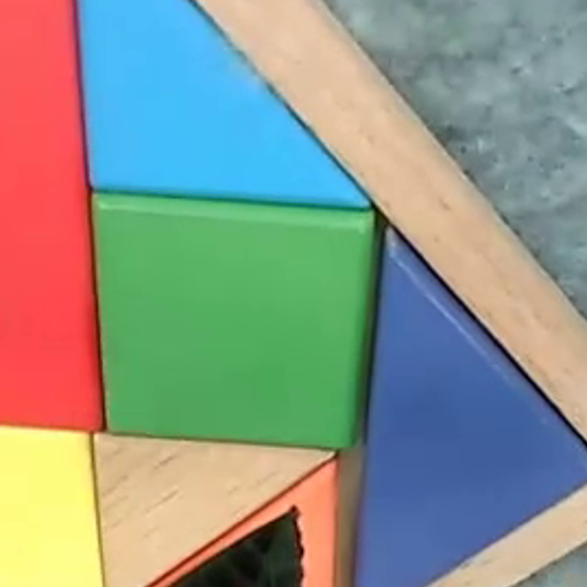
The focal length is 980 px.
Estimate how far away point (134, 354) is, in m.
0.133
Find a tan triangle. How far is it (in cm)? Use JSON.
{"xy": [173, 496], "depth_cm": 14.6}
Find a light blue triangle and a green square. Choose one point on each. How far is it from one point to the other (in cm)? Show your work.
Light blue triangle: pixel (184, 121), depth ~ 11.7 cm
Green square: pixel (232, 302), depth ~ 12.9 cm
Offset across the image ~ 2.1 cm
Depth offset = 12.9 - 11.7 = 1.2 cm
Straight-line distance = sqrt(offset across the image**2 + depth offset**2) = sqrt(2.1**2 + 1.2**2) = 2.4 cm
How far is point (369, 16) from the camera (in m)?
0.118
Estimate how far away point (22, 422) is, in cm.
14.0
